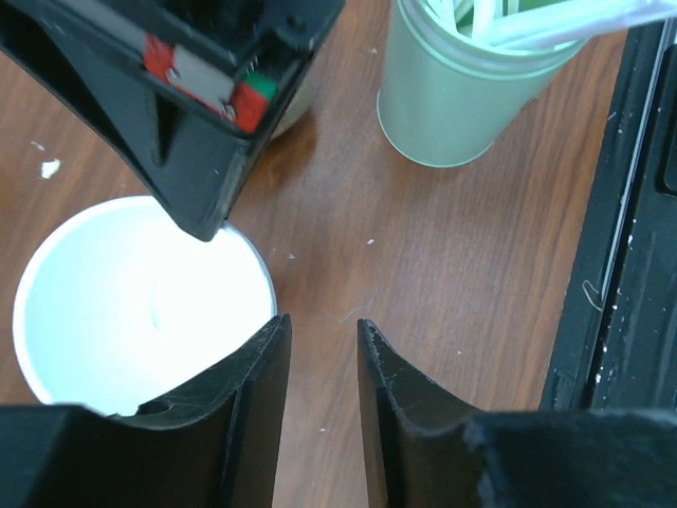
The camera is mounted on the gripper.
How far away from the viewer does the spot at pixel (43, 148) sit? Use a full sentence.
The camera sees the spot at pixel (43, 148) at a depth of 34.4 cm.
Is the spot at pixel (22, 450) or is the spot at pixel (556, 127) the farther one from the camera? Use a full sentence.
Looking at the spot at pixel (22, 450) and the spot at pixel (556, 127), the one further back is the spot at pixel (556, 127).
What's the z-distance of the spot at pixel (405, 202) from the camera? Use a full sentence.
The camera sees the spot at pixel (405, 202) at a depth of 33.7 cm.
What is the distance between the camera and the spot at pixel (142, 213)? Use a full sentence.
The distance between the lens and the spot at pixel (142, 213) is 14.7 cm.
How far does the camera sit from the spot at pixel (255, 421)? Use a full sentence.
The spot at pixel (255, 421) has a depth from the camera of 8.7 cm.
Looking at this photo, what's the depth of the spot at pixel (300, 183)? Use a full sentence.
The distance between the camera and the spot at pixel (300, 183) comes out to 33.9 cm.
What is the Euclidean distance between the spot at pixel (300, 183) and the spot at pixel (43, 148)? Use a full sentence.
Measured in 3D, the distance from the spot at pixel (300, 183) to the spot at pixel (43, 148) is 22.0 cm.
